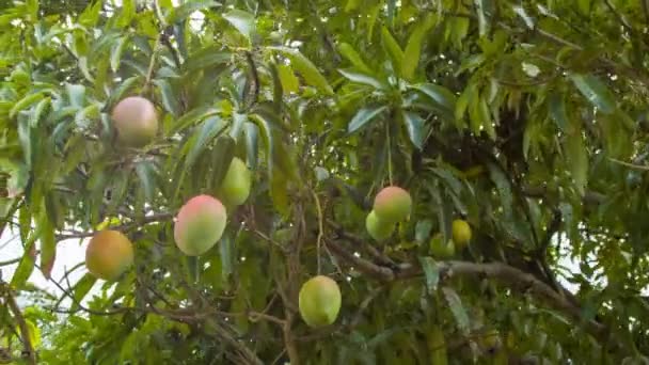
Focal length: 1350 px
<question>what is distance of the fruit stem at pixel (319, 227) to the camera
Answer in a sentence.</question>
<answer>From the viewpoint of this photo, the fruit stem at pixel (319, 227) is 2.81 meters away.</answer>
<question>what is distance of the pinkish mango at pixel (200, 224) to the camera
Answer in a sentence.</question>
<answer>From the viewpoint of this photo, the pinkish mango at pixel (200, 224) is 2.41 meters away.</answer>
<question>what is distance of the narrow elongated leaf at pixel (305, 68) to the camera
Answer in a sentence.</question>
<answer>From the viewpoint of this photo, the narrow elongated leaf at pixel (305, 68) is 2.54 meters away.</answer>
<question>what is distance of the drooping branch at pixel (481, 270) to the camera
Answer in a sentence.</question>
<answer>From the viewpoint of this photo, the drooping branch at pixel (481, 270) is 3.43 meters away.</answer>
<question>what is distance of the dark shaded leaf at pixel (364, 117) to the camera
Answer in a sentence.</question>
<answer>From the viewpoint of this photo, the dark shaded leaf at pixel (364, 117) is 2.76 meters away.</answer>
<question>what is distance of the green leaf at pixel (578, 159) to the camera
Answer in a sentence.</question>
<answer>From the viewpoint of this photo, the green leaf at pixel (578, 159) is 2.75 meters away.</answer>
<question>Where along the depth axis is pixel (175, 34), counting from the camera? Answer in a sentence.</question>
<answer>The camera depth at pixel (175, 34) is 2.58 meters.</answer>
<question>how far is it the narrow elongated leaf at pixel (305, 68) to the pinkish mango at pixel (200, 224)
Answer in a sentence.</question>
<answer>The real-world distance between the narrow elongated leaf at pixel (305, 68) and the pinkish mango at pixel (200, 224) is approximately 0.37 meters.</answer>
